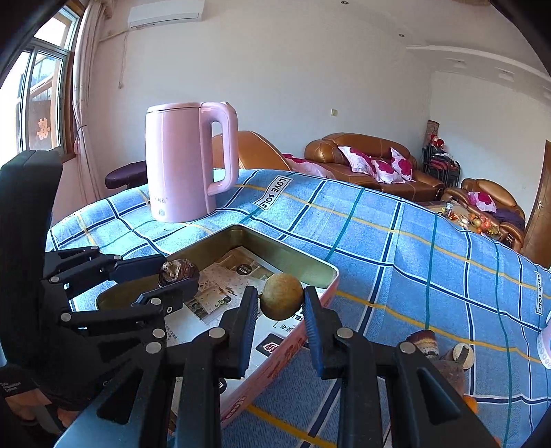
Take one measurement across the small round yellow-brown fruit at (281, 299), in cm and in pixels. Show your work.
True size ~ 2.8 cm
Endpoints: (273, 320), (291, 274)
Apparent size = sqrt((291 - 273)**2 + (320 - 274)**2) = 49 px
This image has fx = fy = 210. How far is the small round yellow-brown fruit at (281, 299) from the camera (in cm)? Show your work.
Distance from the camera = focal length * true size / apparent size = 210 * 2.8 / 49 = 12.0 cm
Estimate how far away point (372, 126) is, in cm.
258.2
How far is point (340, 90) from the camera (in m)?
2.17
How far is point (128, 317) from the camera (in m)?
0.09
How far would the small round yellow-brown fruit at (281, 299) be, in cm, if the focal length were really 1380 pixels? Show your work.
Distance from the camera = focal length * true size / apparent size = 1380 * 2.8 / 49 = 78.9 cm
